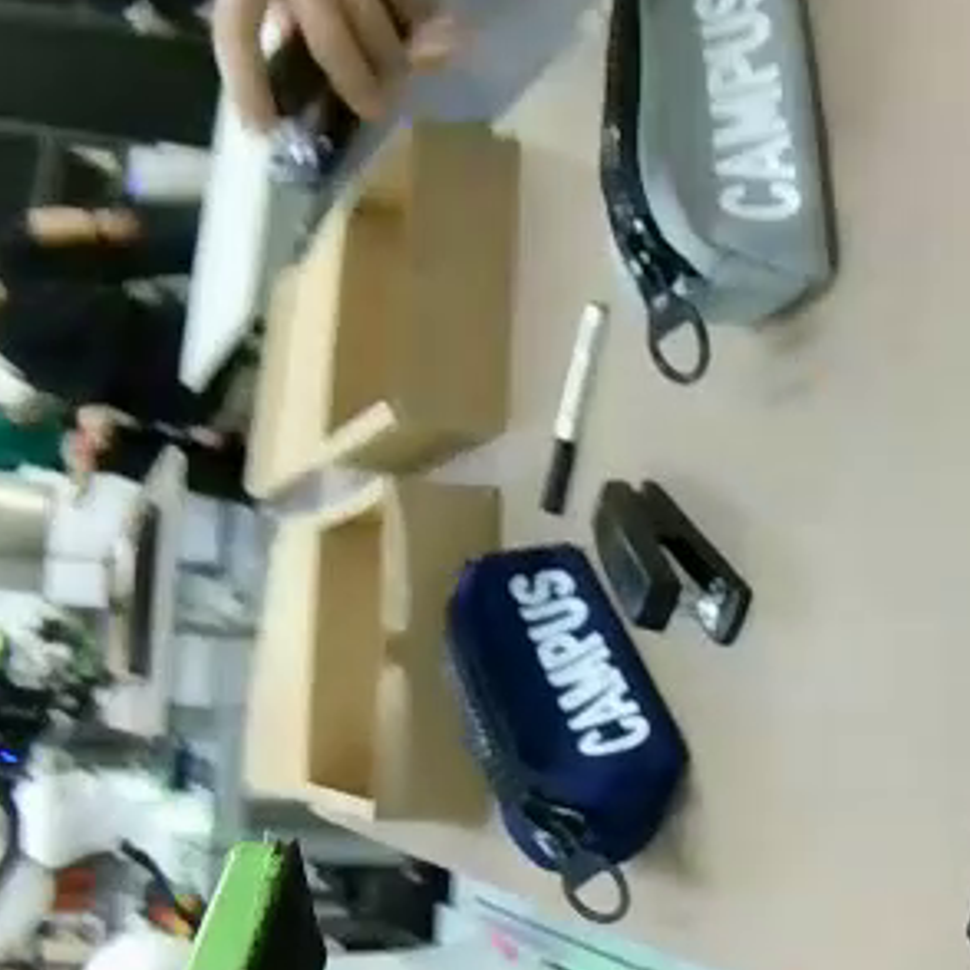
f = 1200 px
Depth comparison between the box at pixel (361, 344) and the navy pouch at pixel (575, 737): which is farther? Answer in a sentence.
Between the box at pixel (361, 344) and the navy pouch at pixel (575, 737), the object deeper in the scene is the box.

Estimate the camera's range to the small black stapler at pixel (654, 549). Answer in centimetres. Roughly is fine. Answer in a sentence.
The range from the camera to the small black stapler at pixel (654, 549) is 60 centimetres.

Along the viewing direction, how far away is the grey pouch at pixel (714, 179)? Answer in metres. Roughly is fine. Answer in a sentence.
The range from the camera to the grey pouch at pixel (714, 179) is 0.53 metres.

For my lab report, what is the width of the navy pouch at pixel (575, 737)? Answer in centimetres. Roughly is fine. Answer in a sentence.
The navy pouch at pixel (575, 737) is approximately 10 centimetres in width.

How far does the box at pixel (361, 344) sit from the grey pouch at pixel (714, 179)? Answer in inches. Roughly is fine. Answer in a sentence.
Going straight from the grey pouch at pixel (714, 179) to the box at pixel (361, 344) covers 22 inches.

